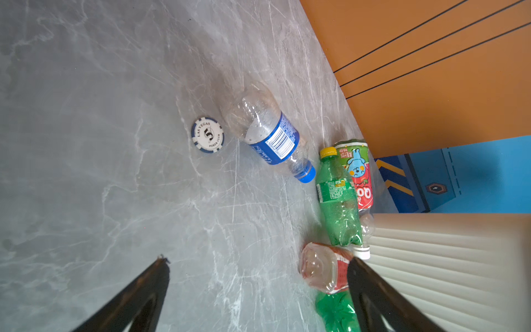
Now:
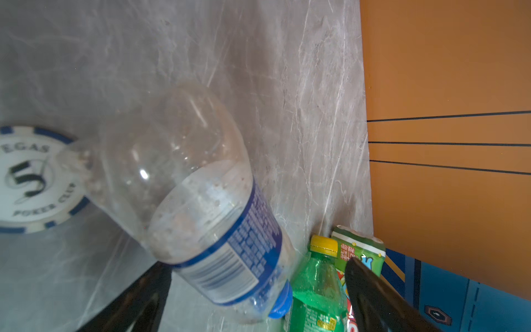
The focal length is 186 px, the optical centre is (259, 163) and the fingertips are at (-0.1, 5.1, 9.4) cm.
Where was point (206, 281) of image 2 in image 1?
[273, 147]
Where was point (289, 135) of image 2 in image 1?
[286, 96]
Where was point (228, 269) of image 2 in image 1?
[280, 139]
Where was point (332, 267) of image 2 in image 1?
[336, 160]
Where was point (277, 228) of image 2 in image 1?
[295, 130]
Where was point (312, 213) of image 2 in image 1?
[315, 138]
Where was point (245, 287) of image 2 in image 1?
[289, 147]
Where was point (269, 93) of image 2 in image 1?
[268, 78]
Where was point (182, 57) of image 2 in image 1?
[231, 76]
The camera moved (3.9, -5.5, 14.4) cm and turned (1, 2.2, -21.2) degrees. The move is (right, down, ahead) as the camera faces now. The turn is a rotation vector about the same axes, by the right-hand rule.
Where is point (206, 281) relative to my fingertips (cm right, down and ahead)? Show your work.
Same point in image 1: (273, 147)
Lens distortion: small, but non-square pixels can throw off triangulation
Estimated depth ≈ 7.5 cm
Right of the camera ≈ -2.1 cm
Down from the camera ≈ 4.5 cm
Offset = (right, down, depth) - fingertips = (-2.1, 4.5, 7.5) - (-0.1, 5.1, 9.4) = (-2.0, -0.6, -1.9) cm
Between the fingers? maybe
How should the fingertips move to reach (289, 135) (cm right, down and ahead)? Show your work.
Same point in image 1: (286, 96)
Lens distortion: small, but non-square pixels can throw off triangulation
Estimated depth ≈ 18.3 cm
Right of the camera ≈ 3.0 cm
Down from the camera ≈ -2.6 cm
Offset = (right, down, depth) - fingertips = (3.0, -2.6, 18.3) - (-0.1, 5.1, 9.4) = (3.1, -7.7, 8.9) cm
Between the fingers? no
